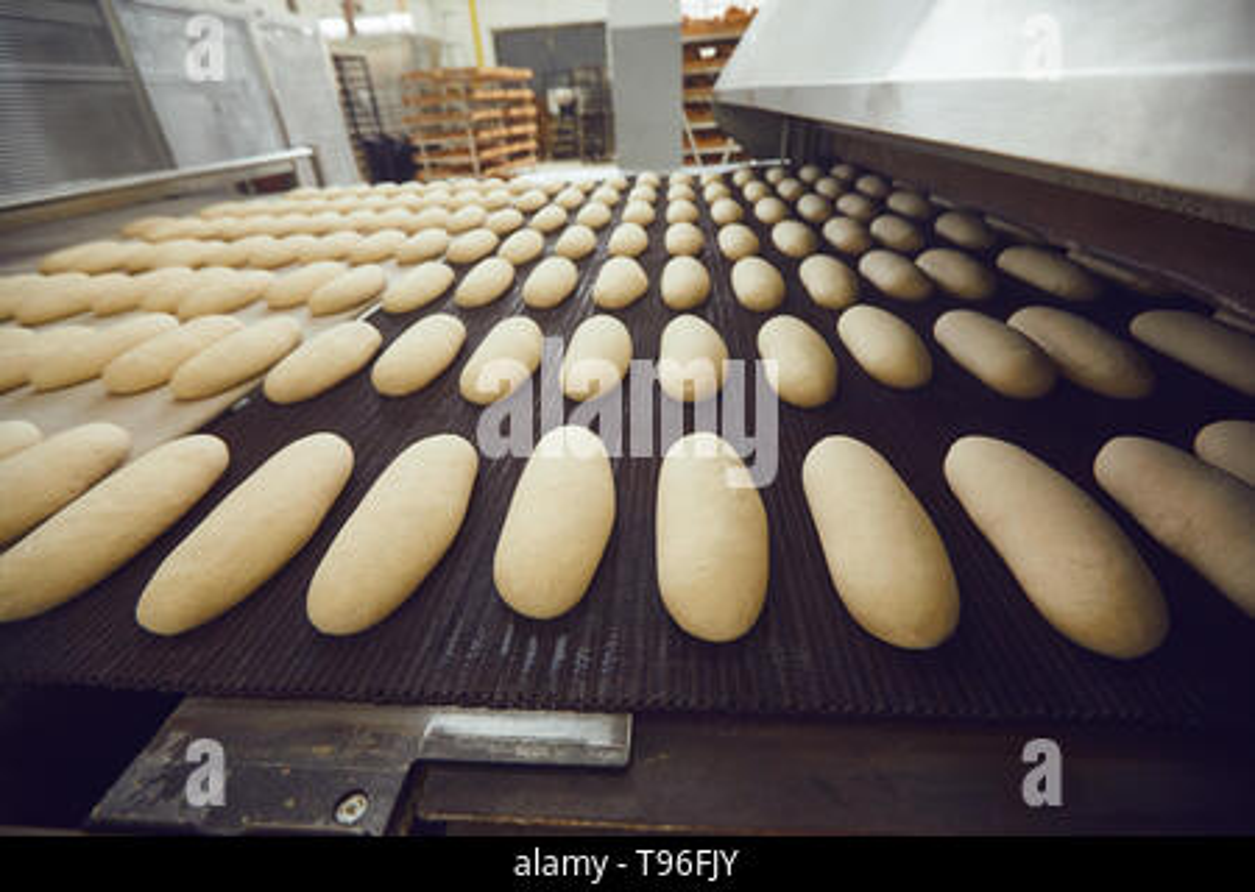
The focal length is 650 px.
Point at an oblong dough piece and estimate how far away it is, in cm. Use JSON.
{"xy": [1061, 547], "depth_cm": 45.5}
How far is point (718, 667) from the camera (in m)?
0.442
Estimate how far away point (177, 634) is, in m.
0.460
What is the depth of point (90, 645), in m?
0.456
